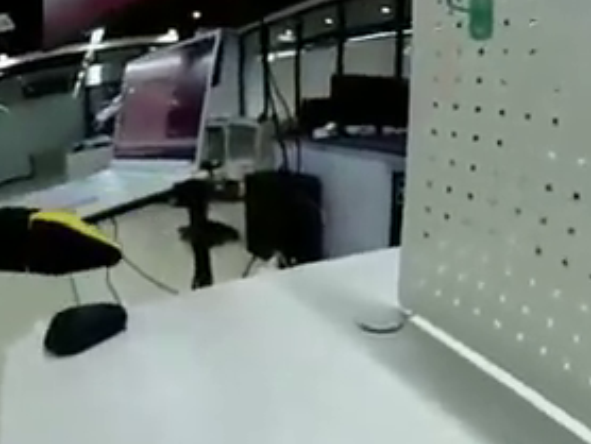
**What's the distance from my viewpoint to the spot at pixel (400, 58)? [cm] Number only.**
443.4

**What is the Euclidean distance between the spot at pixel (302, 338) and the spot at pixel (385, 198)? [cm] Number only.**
190.2

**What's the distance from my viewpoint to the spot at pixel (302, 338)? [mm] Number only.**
434

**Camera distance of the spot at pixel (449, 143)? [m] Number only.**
0.389

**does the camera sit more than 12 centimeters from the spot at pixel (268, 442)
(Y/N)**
Y.

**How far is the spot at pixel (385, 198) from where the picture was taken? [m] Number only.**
2.267

